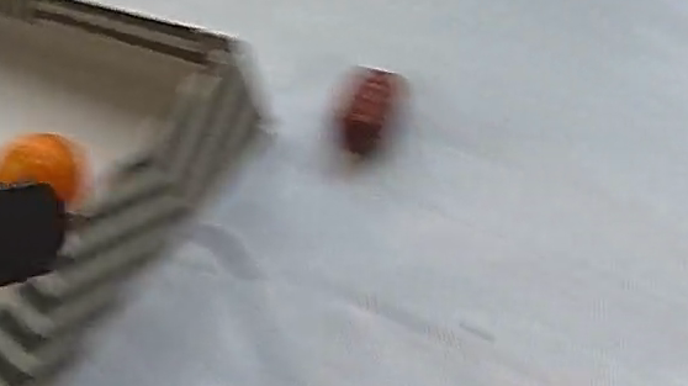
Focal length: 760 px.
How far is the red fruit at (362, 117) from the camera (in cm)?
24.0
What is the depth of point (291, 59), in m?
0.259
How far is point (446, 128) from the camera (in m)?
0.228
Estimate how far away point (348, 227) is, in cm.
21.5
